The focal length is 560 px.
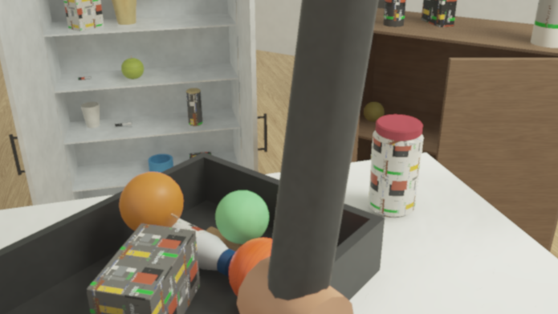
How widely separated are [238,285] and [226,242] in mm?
120

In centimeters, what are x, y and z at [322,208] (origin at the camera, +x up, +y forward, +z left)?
(-3.3, 35.8, -2.8)

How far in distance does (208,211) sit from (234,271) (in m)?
0.22

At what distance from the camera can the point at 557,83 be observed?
113.8 centimetres

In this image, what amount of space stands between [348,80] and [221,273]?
1.284 ft

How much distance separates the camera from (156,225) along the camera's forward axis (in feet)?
2.11

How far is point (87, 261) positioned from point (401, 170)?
1.393 ft

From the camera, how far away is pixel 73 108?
2.07 metres

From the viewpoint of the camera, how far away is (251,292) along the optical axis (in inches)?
15.89

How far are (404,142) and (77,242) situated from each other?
0.43m

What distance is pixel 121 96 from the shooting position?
2.09 meters

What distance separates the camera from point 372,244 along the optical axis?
0.65 m

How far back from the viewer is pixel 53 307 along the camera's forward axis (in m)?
0.62

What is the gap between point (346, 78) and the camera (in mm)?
330

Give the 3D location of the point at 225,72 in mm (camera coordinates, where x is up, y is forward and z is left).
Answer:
(306, 2012, 195)

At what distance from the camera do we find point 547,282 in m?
0.67

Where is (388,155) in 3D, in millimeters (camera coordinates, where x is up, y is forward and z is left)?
(2, 754, -148)
